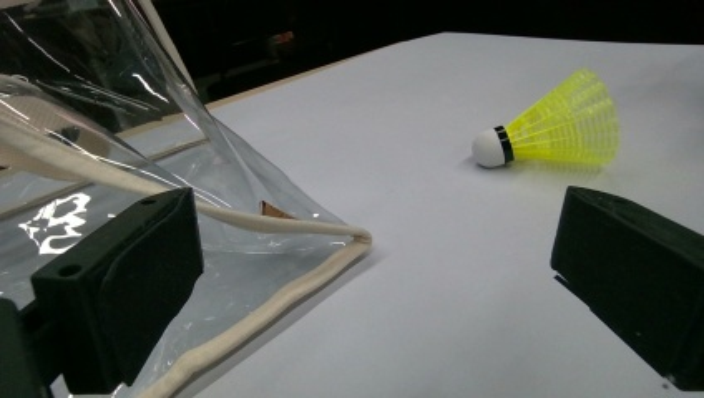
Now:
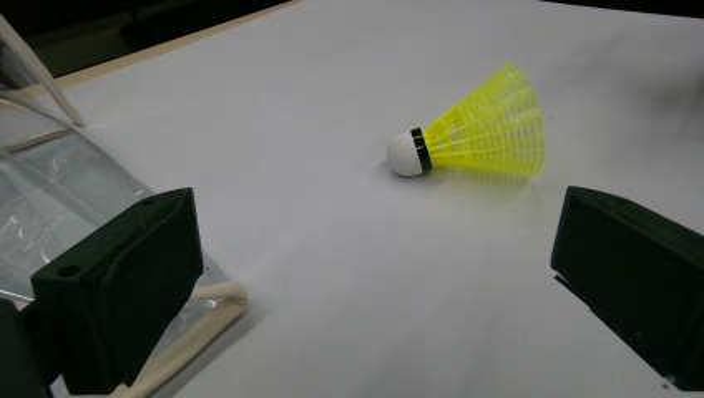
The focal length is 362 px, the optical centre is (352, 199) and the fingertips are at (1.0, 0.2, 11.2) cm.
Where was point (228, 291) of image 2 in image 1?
[356, 231]
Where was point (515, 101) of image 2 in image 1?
[588, 95]
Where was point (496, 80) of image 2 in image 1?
[569, 81]
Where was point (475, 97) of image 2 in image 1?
[551, 96]
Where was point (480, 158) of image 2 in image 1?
[557, 146]
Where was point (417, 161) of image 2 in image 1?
[501, 152]
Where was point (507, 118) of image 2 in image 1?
[581, 109]
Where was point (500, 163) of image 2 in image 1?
[576, 150]
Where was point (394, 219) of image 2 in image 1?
[483, 197]
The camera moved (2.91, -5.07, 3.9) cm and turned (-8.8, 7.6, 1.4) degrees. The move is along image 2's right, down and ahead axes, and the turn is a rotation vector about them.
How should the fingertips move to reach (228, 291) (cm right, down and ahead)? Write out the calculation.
Same point in image 1: (356, 231)
Lens distortion: small
With the camera's turn undone = (356, 231) rotated by (8.8, -7.6, -1.4) degrees = (308, 176)
Shift in y = 176 - 291 = -115 px
Pixels from centre = 176 - 199 = -23 px
Depth = (focal length * move down - pixels from centre * move ahead) / shift = (362 * (-5.07) - (-23) * 3.9) / (-115) = (-1835.34 - (-89.7)) / (-115) = -1745.64 / (-115) = 15.2 cm
Right of the camera = (x - centre x) * depth / focal length = (228 - 352) * 15.2 / 362 = -5.2 cm
Down from the camera = (y - centre y) * depth / focal length = (291 - 199) * 15.2 / 362 = 3.9 cm
From the fingertips = (right, down, depth) - fingertips = (-5.2, 3.9, 15.2) - (1.0, 0.2, 11.2) = (-6.2, 3.7, 4.0) cm
Would closing now pinch that exact spot? no
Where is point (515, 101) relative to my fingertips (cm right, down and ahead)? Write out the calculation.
Same point in image 1: (588, 95)
Lens distortion: small
With the camera's turn undone = (588, 95) rotated by (8.8, -7.6, -1.4) degrees = (532, 37)
Shift in y = 37 - 101 = -64 px
Pixels from centre = 37 - 199 = -162 px
Depth = (focal length * move down - pixels from centre * move ahead) / shift = (362 * (-5.07) - (-162) * 3.9) / (-64) = (-1835.34 - (-631.8)) / (-64) = -1203.54 / (-64) = 18.8 cm
Right of the camera = (x - centre x) * depth / focal length = (515 - 352) * 18.8 / 362 = 8.5 cm
Down from the camera = (y - centre y) * depth / focal length = (101 - 199) * 18.8 / 362 = -5.1 cm
From the fingertips = (right, down, depth) - fingertips = (8.5, -5.1, 18.8) - (1.0, 0.2, 11.2) = (7.5, -5.3, 7.6) cm
Would closing now pinch that exact spot? no
